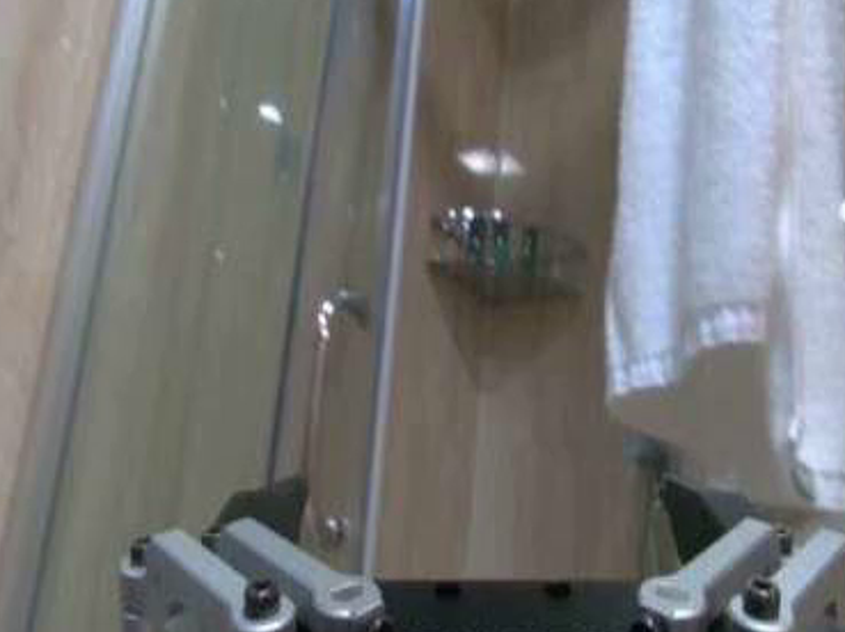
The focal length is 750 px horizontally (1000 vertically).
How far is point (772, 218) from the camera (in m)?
0.44
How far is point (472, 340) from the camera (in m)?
1.51
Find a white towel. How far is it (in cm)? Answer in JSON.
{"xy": [727, 269], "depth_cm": 43.5}
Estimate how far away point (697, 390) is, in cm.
48.3
